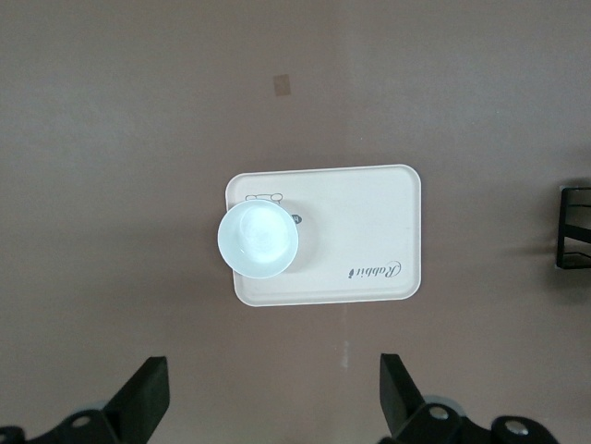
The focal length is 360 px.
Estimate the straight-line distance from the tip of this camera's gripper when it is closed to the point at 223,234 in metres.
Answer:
0.387

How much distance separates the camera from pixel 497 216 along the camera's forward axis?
0.570 m

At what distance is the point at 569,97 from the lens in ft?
1.754

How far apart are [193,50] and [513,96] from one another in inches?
19.24

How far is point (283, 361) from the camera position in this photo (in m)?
0.624

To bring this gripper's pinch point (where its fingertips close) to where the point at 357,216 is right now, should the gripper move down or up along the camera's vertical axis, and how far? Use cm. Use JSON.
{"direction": "up", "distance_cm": 7.7}

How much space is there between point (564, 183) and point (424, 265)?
25.1 centimetres

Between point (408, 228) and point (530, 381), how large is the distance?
13.93 inches

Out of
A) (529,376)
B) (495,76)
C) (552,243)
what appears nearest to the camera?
(495,76)

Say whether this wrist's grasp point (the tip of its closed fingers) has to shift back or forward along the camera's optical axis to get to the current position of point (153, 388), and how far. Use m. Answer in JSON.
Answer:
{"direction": "back", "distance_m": 0.028}

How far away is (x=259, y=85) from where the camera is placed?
1.779 feet

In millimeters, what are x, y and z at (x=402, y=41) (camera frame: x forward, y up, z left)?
(526, 273, -153)

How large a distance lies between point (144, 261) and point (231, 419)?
1.072 ft

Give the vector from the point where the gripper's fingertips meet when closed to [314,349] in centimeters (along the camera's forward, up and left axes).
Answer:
(45.4, -15.0, -3.8)

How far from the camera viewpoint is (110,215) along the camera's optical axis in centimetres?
58.4

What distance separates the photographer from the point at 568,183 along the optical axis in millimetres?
558

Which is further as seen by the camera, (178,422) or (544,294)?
(178,422)

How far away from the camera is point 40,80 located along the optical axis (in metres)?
0.549

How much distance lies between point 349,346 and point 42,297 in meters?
0.538

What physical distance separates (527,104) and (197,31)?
1.673ft

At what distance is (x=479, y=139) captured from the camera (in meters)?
0.549

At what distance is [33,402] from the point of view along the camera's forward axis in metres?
0.650

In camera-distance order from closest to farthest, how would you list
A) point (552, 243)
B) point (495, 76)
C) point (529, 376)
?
point (495, 76)
point (552, 243)
point (529, 376)

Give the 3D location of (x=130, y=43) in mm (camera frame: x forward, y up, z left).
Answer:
(536, 275, 254)

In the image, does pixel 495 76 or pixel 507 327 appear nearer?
pixel 495 76

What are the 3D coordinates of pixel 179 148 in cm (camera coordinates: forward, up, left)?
(56.2, 12.2, 18.7)

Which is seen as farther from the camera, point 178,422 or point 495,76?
point 178,422
